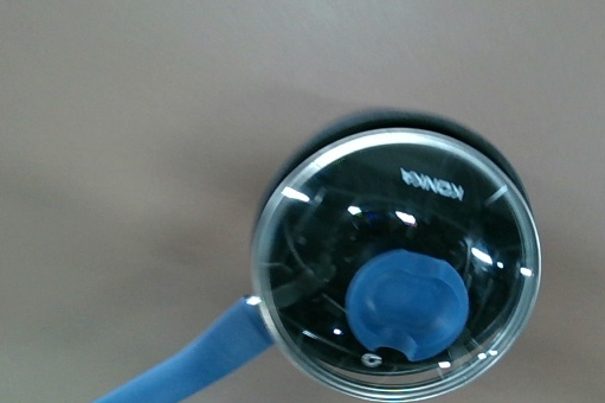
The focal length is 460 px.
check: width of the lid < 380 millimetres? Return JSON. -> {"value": true}
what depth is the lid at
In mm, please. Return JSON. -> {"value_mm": 247}
